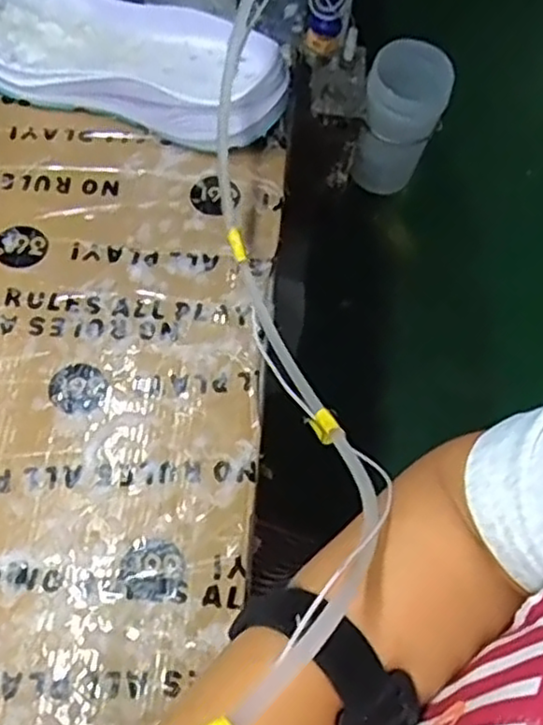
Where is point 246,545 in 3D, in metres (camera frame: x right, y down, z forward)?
(-0.014, 0.102, 0.386)

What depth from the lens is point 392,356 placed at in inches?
55.23

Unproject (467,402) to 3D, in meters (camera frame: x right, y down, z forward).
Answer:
(0.396, 0.082, 1.413)

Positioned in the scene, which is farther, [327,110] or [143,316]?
[327,110]

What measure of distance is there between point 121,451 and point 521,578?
0.763 feet

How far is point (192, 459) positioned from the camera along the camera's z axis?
15.95 inches

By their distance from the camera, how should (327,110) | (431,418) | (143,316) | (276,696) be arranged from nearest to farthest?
1. (276,696)
2. (143,316)
3. (327,110)
4. (431,418)

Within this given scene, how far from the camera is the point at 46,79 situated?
503 mm

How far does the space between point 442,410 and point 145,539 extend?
1094 mm

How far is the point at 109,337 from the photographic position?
17.30 inches

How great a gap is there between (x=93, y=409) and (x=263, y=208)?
18.4cm

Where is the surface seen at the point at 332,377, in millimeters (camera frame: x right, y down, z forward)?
(121, 31, 1396)

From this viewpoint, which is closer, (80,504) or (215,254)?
(80,504)

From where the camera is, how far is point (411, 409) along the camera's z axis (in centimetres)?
140.5

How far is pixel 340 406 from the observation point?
1.39 metres

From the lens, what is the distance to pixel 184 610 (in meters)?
0.36

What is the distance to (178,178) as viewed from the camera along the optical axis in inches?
19.76

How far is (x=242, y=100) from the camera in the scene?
484mm

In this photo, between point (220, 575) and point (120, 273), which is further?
point (120, 273)

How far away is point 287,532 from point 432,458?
474 millimetres

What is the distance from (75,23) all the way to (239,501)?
376 millimetres

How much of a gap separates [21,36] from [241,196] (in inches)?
7.87

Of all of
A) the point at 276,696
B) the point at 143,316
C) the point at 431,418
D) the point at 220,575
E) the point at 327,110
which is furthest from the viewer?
the point at 431,418
